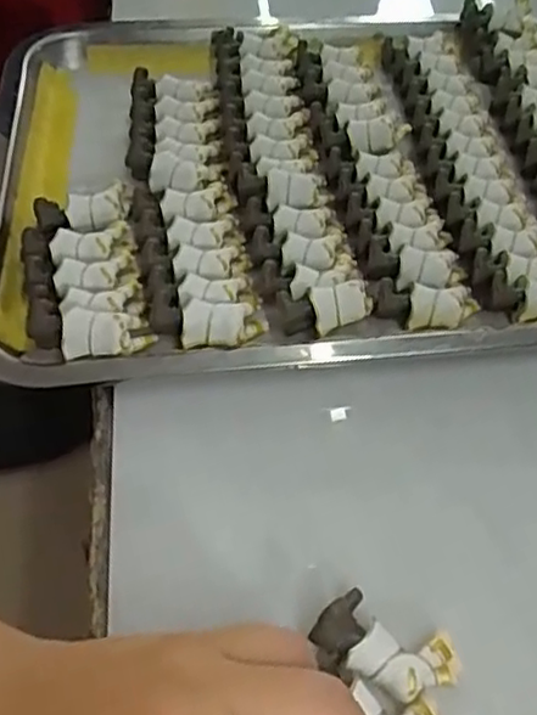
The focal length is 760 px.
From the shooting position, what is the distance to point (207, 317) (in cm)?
32.7

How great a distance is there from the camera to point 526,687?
10.53 inches

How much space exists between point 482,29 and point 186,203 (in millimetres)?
232

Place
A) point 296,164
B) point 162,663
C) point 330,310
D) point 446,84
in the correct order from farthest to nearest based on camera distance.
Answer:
point 446,84 → point 296,164 → point 330,310 → point 162,663

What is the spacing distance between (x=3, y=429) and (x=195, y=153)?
1113 mm

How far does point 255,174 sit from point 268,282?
6.7cm

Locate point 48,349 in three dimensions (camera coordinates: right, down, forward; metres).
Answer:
(-0.093, -0.004, 0.329)

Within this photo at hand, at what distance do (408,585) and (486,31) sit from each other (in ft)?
1.125

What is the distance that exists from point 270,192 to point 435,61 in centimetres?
15.8

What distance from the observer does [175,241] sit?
1.157 ft

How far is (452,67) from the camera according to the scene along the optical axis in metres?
0.442

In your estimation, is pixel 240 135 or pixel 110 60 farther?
pixel 110 60

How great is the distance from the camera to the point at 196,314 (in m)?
0.327

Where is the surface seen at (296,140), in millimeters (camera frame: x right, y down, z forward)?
(15, -117, 401)

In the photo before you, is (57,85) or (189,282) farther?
(57,85)

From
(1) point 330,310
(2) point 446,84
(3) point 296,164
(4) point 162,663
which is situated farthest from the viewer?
(2) point 446,84

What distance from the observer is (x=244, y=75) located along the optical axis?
1.370ft

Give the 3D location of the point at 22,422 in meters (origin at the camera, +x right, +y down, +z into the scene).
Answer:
(-0.429, 0.111, 1.379)

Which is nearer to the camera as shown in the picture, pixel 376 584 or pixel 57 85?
pixel 376 584

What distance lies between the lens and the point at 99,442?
1.078ft

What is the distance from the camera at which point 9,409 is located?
1.374 meters

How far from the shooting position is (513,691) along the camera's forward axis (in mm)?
267

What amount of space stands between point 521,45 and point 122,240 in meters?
0.281
